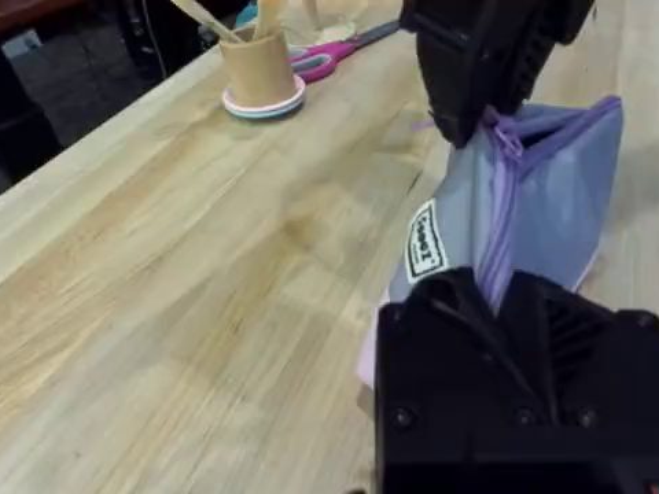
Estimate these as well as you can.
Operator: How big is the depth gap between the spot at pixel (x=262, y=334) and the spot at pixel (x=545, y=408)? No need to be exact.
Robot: 7 in
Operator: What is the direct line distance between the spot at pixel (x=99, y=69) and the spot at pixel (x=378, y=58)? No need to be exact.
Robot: 96 in
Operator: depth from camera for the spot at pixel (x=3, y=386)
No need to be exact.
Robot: 11 in
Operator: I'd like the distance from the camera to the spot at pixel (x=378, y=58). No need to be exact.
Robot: 22 in
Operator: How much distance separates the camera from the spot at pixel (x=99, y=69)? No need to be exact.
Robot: 101 in
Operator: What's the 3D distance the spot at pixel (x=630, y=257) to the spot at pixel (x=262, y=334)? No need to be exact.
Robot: 9 in
